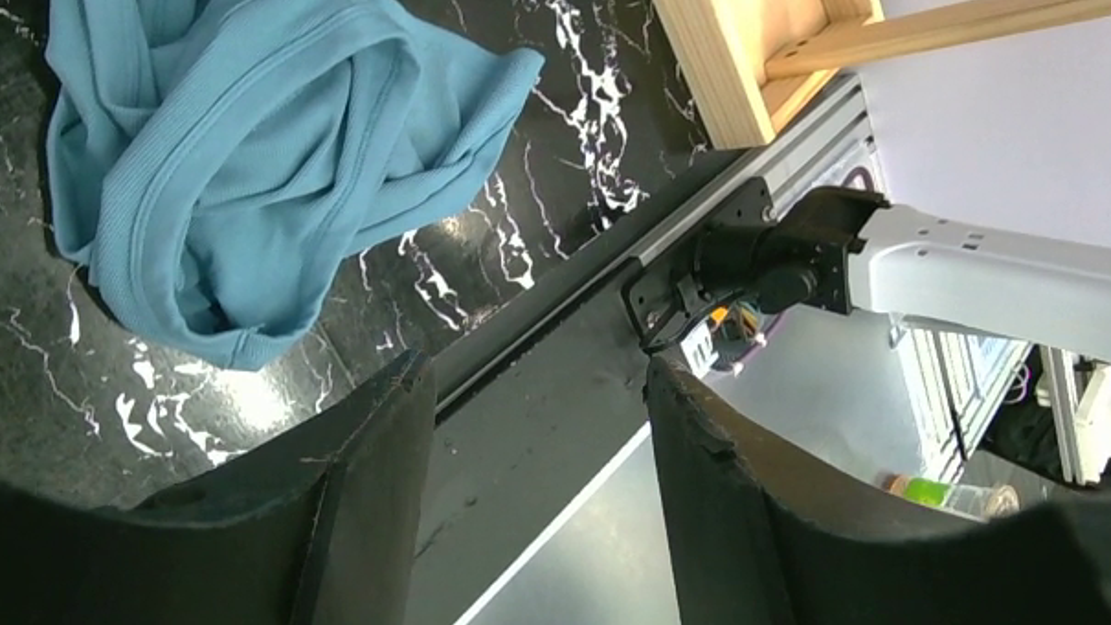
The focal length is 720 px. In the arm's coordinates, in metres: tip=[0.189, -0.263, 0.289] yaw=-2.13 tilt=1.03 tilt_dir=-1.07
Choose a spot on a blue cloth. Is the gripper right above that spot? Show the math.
Blue cloth: pixel (259, 122)
Going straight down, the gripper lands at: (212, 295)
Offset right in the image ~ 0.009 m
Offset up in the image ~ 0.080 m
Image right, in the arm's axes = (cos(yaw), sin(yaw)) = (cos(-2.13), sin(-2.13)) = (-0.531, -0.848)
Image up, in the arm's axes = (-sin(yaw), cos(yaw)) = (0.848, -0.531)
Move = offset right * image right + offset up * image up = 0.009 * (-0.531, -0.848) + 0.080 * (0.848, -0.531) = (0.063, -0.050) m
Goal = tip + move = (0.189, -0.263) + (0.063, -0.050) = (0.252, -0.313) m
Distance to move = sqrt(0.063**2 + (-0.050)**2) = 0.080 m
Lined up (within 0.02 m)? 0.080 >= 0.02, so no
